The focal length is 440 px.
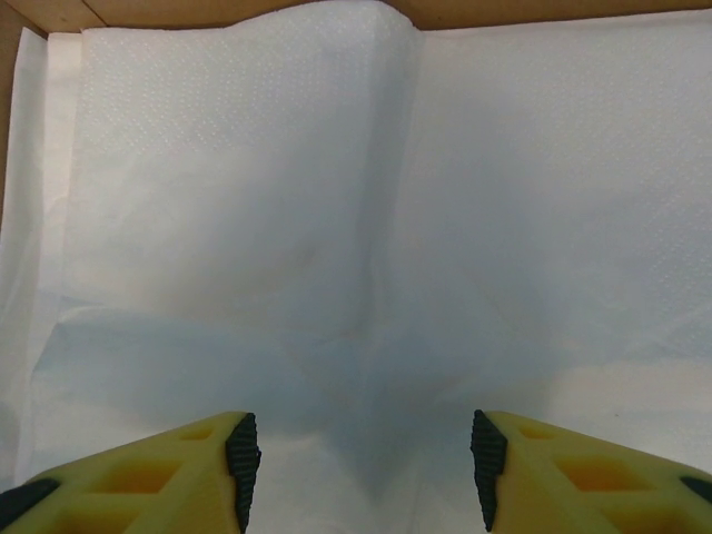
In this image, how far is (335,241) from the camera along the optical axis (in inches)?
4.23

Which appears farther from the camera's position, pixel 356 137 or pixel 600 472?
pixel 356 137

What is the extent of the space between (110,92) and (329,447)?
0.114m

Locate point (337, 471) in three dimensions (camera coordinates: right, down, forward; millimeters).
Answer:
(-5, 48, 105)

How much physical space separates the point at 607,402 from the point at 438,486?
45 mm

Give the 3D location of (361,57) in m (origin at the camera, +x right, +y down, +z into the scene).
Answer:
(0.001, -0.054, 0.109)

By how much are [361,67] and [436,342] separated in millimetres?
71

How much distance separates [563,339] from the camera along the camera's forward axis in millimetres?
105

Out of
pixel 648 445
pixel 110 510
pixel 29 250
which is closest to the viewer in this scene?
pixel 110 510

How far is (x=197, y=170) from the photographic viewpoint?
0.380 ft

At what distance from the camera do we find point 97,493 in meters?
0.061

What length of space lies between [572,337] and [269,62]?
0.338 feet

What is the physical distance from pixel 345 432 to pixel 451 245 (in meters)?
0.053

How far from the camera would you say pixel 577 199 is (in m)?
0.109

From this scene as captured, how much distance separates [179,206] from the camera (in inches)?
4.58

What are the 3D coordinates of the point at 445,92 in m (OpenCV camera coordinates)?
(0.023, -0.048, 0.116)

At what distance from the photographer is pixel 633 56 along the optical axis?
11.0 cm

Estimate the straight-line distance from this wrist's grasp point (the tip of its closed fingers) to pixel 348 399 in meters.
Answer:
0.014

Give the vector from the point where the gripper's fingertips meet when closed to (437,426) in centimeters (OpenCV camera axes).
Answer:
(1.8, 0.3, 1.2)

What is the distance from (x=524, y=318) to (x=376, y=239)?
0.135 ft

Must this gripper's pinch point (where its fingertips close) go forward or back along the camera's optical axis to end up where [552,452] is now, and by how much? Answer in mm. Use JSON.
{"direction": "back", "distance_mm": 23}

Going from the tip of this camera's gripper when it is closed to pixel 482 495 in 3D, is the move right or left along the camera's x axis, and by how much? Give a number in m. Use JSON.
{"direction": "right", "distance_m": 0.024}

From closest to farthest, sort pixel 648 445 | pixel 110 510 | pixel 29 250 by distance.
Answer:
pixel 110 510, pixel 648 445, pixel 29 250

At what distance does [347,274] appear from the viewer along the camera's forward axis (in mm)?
107

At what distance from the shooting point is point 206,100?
0.116m

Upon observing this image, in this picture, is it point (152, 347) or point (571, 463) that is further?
point (152, 347)

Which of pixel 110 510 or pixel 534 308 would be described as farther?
pixel 534 308
